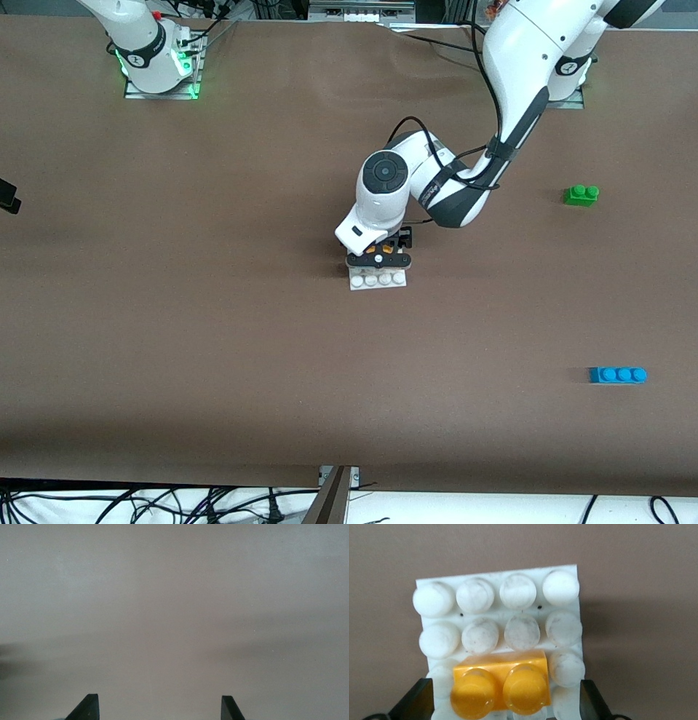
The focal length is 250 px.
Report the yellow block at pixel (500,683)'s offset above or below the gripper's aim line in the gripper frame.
0.2 centimetres up.

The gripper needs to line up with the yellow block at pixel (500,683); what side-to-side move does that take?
0.4 centimetres to the left.

